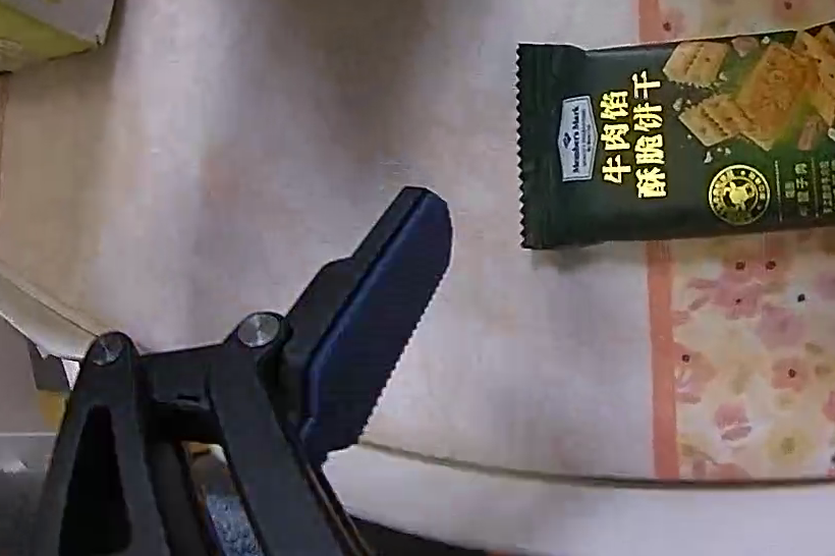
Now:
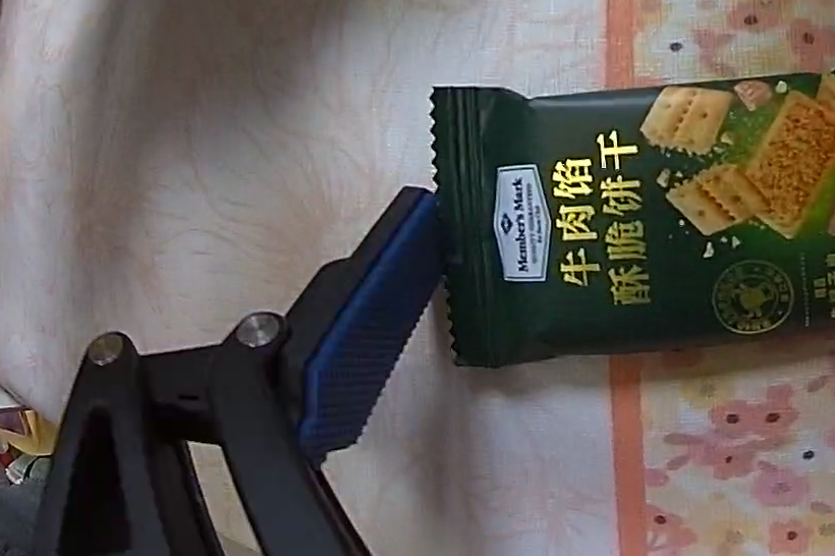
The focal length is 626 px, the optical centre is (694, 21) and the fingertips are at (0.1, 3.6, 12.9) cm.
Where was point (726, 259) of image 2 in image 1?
[720, 163]
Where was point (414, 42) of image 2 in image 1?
[498, 4]
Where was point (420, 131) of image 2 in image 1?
[507, 74]
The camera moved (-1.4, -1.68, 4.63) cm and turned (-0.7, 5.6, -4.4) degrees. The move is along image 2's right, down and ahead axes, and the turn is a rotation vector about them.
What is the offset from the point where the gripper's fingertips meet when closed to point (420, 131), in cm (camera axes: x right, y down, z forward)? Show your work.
In image 1: (507, 74)
Lens distortion: too large to triangulate
Estimated depth: about 11.3 cm
Right of the camera: about -5.4 cm
Down from the camera: about 2.2 cm
From the fingertips = (right, down, depth) - fingertips = (-5.4, 2.2, 11.3) - (0.1, 3.6, 12.9) = (-5.5, -1.4, -1.6) cm
Would closing now pinch that exact spot? no
